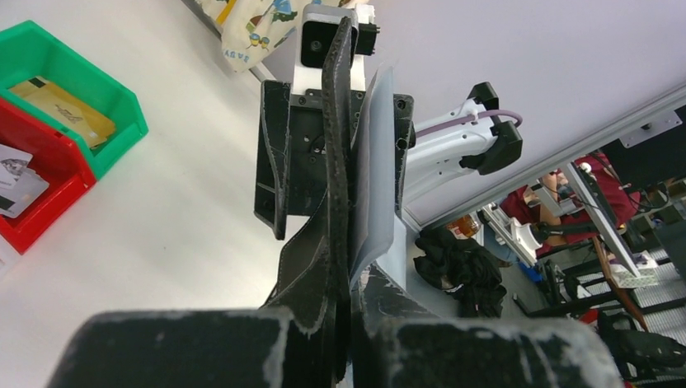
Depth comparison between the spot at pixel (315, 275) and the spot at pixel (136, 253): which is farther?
The spot at pixel (136, 253)

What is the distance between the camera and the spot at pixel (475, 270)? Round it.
About 96 centimeters

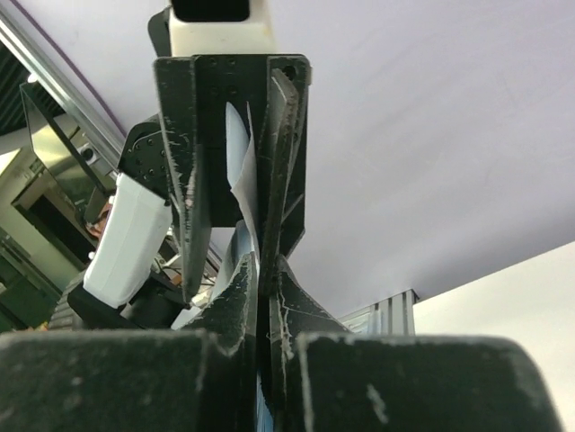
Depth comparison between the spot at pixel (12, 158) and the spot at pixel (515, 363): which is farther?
The spot at pixel (12, 158)

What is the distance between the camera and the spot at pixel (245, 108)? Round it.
About 20 centimeters

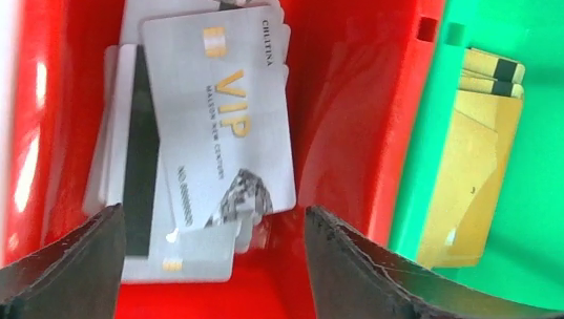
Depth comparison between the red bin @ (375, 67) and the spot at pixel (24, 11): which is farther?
The red bin @ (375, 67)

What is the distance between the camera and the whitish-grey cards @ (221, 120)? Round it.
About 18 centimeters

